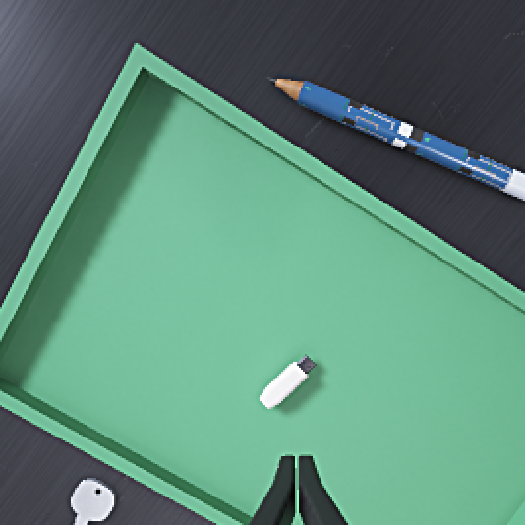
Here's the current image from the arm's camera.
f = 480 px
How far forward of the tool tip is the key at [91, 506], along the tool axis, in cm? The forward offset of the key at [91, 506] from the gripper's fingertips along the tool axis is 11.5 cm.
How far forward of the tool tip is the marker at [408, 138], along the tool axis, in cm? The forward offset of the marker at [408, 138] from the gripper's fingertips along the tool axis is 11.7 cm.
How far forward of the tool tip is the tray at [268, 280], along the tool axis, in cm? The forward offset of the tray at [268, 280] from the gripper's fingertips along the tool axis is 12.2 cm.
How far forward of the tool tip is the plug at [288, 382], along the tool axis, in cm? The forward offset of the plug at [288, 382] from the gripper's fingertips along the tool axis is 11.0 cm.
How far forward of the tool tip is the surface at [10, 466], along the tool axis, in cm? The forward offset of the surface at [10, 466] from the gripper's fingertips along the tool axis is 12.0 cm.
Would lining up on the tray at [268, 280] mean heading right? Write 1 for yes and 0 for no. 0
